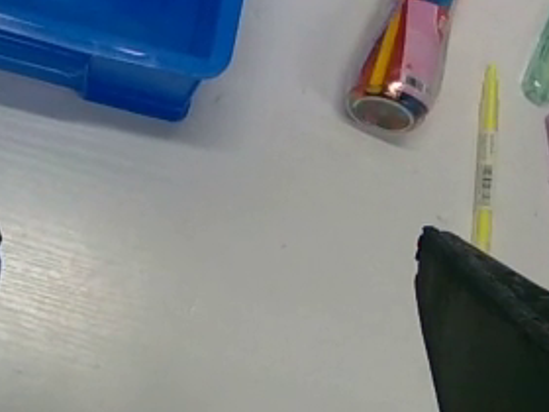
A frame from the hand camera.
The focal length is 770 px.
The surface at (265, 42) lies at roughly 42.9 cm from the camera.
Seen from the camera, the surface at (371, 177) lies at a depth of 43.2 cm.
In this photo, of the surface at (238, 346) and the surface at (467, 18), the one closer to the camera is the surface at (238, 346).
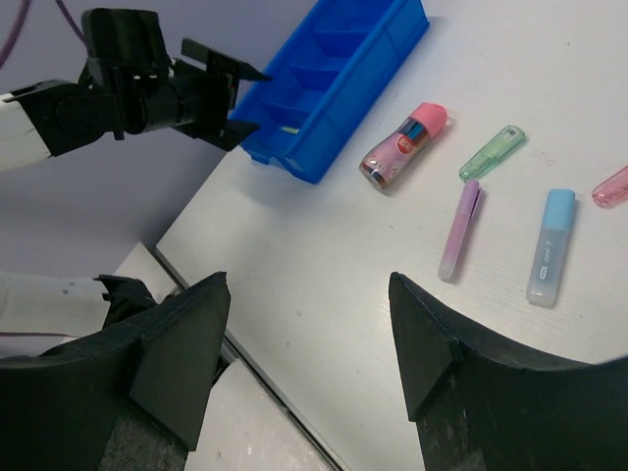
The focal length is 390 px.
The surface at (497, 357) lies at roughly 6.9 cm from the camera.
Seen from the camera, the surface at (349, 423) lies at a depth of 39.3 cm.
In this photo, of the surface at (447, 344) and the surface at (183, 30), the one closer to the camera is the surface at (447, 344).
